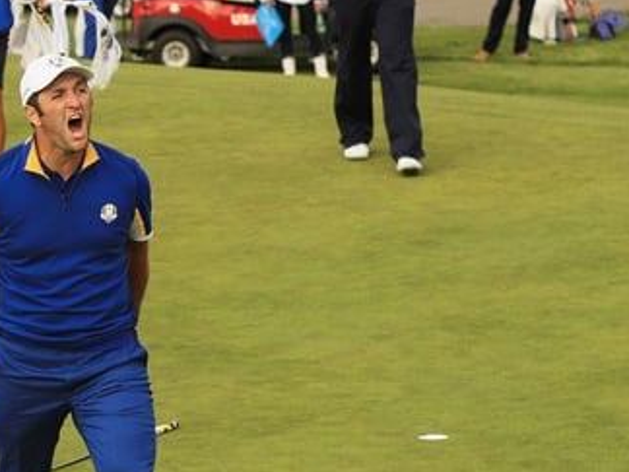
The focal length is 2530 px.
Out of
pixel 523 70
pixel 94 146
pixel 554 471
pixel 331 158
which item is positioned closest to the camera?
pixel 94 146

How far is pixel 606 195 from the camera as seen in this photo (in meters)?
15.8

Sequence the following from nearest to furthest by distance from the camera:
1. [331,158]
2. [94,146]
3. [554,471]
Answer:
[94,146] → [554,471] → [331,158]

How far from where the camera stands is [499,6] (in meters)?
27.0

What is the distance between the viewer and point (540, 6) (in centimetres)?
2859

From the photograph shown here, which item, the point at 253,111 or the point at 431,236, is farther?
the point at 253,111

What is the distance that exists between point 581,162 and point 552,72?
9192 millimetres

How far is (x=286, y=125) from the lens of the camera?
18287 millimetres

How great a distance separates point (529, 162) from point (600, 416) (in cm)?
569

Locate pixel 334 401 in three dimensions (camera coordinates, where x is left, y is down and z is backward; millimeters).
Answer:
(-94, 763, -11719)

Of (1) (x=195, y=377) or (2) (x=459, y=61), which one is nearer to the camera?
(1) (x=195, y=377)

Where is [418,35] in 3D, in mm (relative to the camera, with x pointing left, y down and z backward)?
(-1247, -2402, -30422)

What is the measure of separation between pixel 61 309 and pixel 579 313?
5.39m

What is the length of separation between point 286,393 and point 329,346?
82 cm

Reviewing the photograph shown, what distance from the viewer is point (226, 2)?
26544 millimetres

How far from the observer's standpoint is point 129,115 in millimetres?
18707

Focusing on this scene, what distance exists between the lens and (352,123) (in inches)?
662

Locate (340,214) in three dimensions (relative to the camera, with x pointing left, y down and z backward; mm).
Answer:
(-160, -130, -15458)

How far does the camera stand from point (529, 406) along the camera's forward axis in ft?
37.8

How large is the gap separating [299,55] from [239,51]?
28.1 inches

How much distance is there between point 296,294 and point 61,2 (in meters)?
2.08

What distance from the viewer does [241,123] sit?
18.4 metres

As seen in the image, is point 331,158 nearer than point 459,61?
Yes
